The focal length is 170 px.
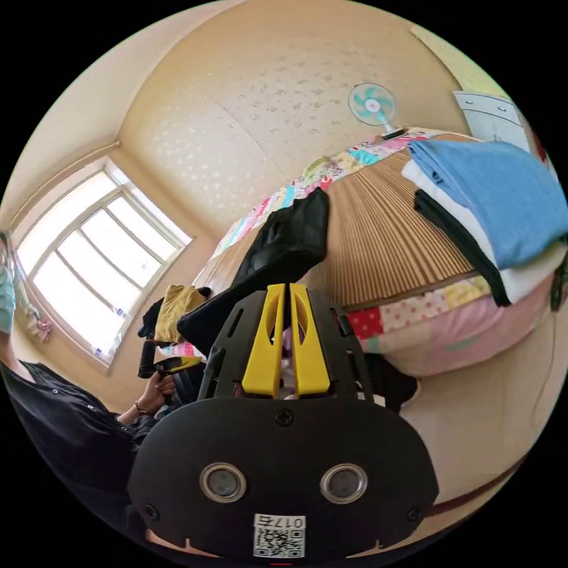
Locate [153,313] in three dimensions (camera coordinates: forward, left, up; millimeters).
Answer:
(802, 754, -145)

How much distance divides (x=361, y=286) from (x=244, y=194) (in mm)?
1852

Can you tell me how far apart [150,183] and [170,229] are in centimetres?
75.0

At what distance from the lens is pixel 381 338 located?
0.242 meters

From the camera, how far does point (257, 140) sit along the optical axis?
1216mm

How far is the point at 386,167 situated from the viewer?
532mm

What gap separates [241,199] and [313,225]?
1528mm

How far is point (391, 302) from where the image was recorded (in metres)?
0.249

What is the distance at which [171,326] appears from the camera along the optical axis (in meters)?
0.694

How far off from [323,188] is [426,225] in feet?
2.341

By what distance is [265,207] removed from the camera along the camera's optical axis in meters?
1.435

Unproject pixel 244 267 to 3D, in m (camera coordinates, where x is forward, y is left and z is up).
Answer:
(0.749, 0.173, 0.101)

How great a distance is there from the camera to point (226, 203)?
181.0 cm

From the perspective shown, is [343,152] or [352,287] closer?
[352,287]

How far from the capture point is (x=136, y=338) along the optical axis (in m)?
1.192

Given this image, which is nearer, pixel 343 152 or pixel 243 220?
pixel 343 152

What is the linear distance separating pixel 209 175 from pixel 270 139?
2.702 ft

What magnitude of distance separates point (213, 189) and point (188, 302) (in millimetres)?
1591

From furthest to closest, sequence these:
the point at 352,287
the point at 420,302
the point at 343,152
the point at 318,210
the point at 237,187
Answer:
the point at 237,187
the point at 343,152
the point at 318,210
the point at 352,287
the point at 420,302

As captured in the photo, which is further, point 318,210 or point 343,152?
point 343,152

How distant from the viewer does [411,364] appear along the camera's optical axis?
0.772 feet

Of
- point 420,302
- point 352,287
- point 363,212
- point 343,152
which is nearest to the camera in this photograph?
point 420,302

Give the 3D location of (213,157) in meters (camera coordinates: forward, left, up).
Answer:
(1.380, 0.737, 1.432)
